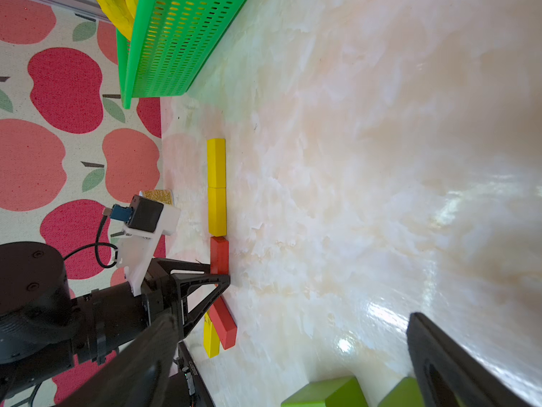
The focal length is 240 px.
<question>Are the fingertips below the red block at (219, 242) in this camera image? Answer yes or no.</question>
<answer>Yes.</answer>
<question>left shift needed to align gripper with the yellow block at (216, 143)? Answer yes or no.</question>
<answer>Yes</answer>
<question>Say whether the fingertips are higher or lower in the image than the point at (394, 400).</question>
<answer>The fingertips are higher in the image.</answer>
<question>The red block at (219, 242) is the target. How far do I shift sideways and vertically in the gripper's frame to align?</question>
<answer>It's 9.2 centimetres left and 11.0 centimetres down.</answer>
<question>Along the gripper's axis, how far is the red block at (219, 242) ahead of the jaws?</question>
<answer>It's 19.6 centimetres.</answer>
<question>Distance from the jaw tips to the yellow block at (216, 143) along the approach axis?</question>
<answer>24.4 centimetres in the pointing direction.</answer>
